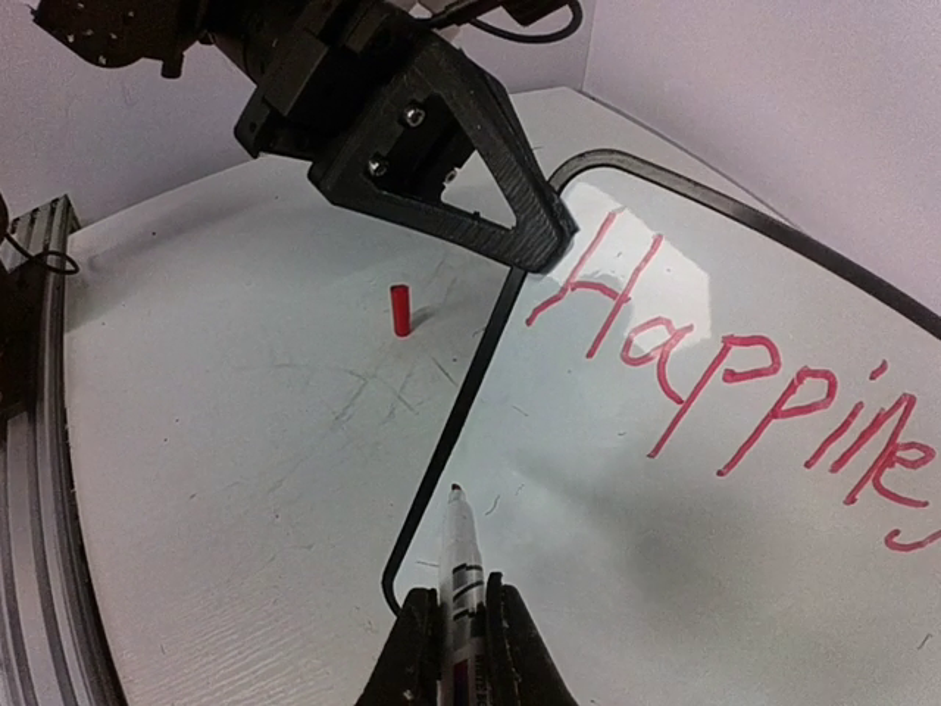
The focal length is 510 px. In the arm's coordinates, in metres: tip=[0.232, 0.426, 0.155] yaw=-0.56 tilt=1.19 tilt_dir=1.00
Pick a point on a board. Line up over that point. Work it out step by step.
Board: at (694, 464)
Where the gripper would land: (453, 678)
Gap right in the picture ≈ 0.069 m
Gap up in the picture ≈ 0.043 m
Picture right, in the arm's axes = (cos(yaw), sin(yaw)) = (cos(-0.56), sin(-0.56)) = (0.847, -0.531)
Picture up, in the arm's axes = (-sin(yaw), cos(yaw)) = (0.531, 0.847)
Move = gap right · picture right + gap up · picture up = 0.069 · (0.847, -0.531) + 0.043 · (0.531, 0.847) = (0.081, 0.000) m
Target = tip + move = (0.232, 0.426) + (0.081, 0.000) = (0.313, 0.426) m
Length of the move = √(0.081² + 0.000²) = 0.081 m
Lined up to begin with (within 0.02 m)? 0.081 ≥ 0.02, so no
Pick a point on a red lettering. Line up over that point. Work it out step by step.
Red lettering: at (662, 352)
Where the gripper would land: (453, 678)
Gap right in the picture ≈ 0.057 m
Gap up in the picture ≈ 0.070 m
Picture right, in the arm's axes = (cos(yaw), sin(yaw)) = (cos(-0.56), sin(-0.56)) = (0.847, -0.531)
Picture up, in the arm's axes = (-sin(yaw), cos(yaw)) = (0.531, 0.847)
Move = gap right · picture right + gap up · picture up = 0.057 · (0.847, -0.531) + 0.070 · (0.531, 0.847) = (0.085, 0.029) m
Target = tip + move = (0.232, 0.426) + (0.085, 0.029) = (0.317, 0.455) m
Length of the move = √(0.085² + 0.029²) = 0.090 m
Lined up to begin with (within 0.02 m)? 0.090 ≥ 0.02, so no
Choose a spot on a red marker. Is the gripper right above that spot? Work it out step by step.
Red marker: at (400, 290)
Where the gripper would land: (453, 678)
Gap right in the picture ≈ -0.035 m
Gap up in the picture ≈ 0.222 m
Picture right, in the arm's axes = (cos(yaw), sin(yaw)) = (cos(-0.56), sin(-0.56)) = (0.847, -0.531)
Picture up, in the arm's axes = (-sin(yaw), cos(yaw)) = (0.531, 0.847)
Move = gap right · picture right + gap up · picture up = -0.035 · (0.847, -0.531) + 0.222 · (0.531, 0.847) = (0.088, 0.207) m
Target = tip + move = (0.232, 0.426) + (0.088, 0.207) = (0.320, 0.633) m
Length of the move = √(0.088² + 0.207²) = 0.225 m
Lined up (within 0.02 m)? 0.225 ≥ 0.02, so no
